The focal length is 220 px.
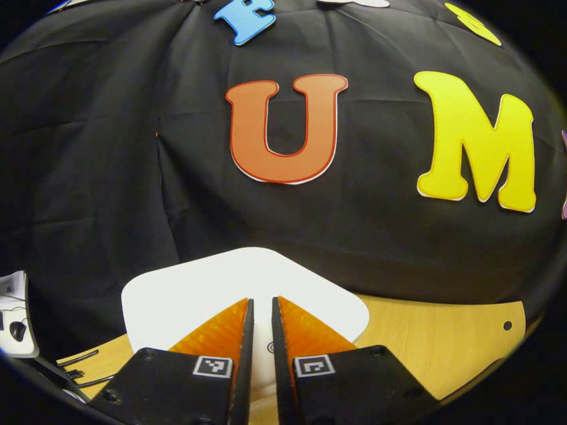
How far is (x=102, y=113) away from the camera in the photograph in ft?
1.325

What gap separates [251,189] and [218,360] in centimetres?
46.4

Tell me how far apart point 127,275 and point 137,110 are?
634mm

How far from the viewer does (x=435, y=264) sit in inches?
14.68

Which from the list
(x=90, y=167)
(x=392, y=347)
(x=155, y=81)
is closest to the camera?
(x=392, y=347)

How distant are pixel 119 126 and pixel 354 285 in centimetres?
84.2

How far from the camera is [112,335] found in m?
0.535

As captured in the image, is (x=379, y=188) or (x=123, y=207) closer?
(x=379, y=188)

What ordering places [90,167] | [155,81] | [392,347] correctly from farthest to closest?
[155,81], [90,167], [392,347]

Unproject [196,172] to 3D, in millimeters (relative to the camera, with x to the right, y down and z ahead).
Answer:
(-245, -129, 566)

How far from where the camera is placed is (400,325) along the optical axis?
0.397 metres

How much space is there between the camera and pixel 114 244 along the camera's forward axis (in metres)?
0.539

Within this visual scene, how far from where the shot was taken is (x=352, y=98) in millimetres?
355

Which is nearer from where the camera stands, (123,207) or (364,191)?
(364,191)

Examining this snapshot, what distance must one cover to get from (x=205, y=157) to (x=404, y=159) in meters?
0.481

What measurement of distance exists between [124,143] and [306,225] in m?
0.600

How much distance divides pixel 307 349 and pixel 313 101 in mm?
454

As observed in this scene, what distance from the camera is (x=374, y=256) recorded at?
43.0 centimetres

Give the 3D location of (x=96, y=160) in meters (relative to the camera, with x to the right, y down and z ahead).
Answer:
(-0.548, -0.176, 0.439)

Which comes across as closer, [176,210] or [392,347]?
[392,347]

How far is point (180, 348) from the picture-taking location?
0.073 metres

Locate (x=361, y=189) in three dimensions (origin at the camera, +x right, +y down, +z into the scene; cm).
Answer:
(15.4, -5.1, 40.2)

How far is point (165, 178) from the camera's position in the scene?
613 millimetres
